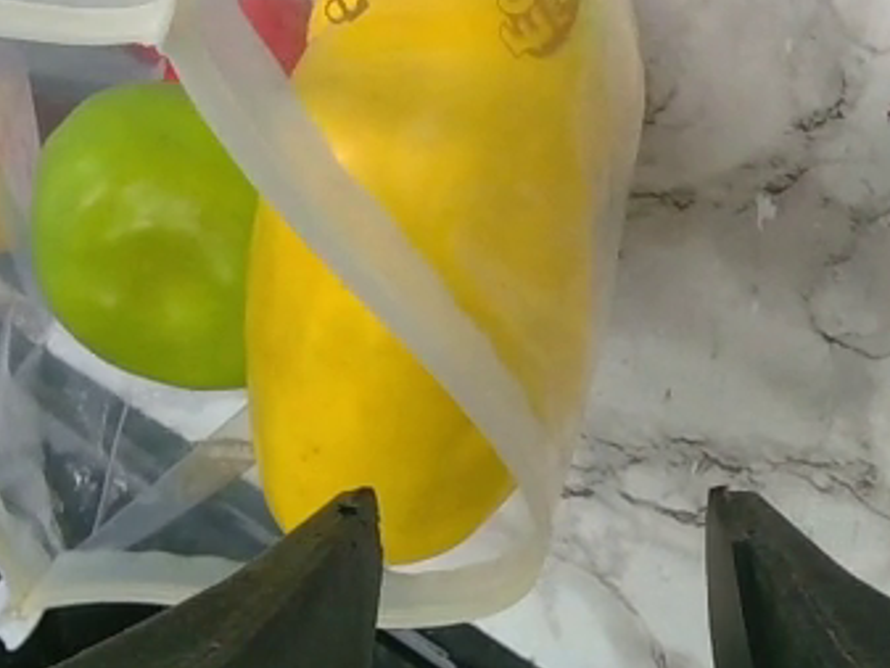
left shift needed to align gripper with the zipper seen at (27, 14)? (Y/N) Y
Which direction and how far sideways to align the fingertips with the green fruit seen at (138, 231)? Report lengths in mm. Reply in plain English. In the left-right direction, the green fruit seen at (138, 231) is displaced from the claw by 85 millimetres to the left.
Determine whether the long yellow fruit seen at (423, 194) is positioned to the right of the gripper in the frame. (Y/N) N
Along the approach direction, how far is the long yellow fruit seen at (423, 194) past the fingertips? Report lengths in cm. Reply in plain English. Along the tool axis, the long yellow fruit seen at (423, 194) sits beyond the tool tip by 4.2 centimetres.
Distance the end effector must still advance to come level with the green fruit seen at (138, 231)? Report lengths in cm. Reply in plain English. The approach-axis offset between the TCP and the green fruit seen at (138, 231) is 7.7 centimetres.
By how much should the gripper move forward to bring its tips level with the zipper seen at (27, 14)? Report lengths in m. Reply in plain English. The approach-axis offset between the TCP and the zipper seen at (27, 14) is 0.028 metres.
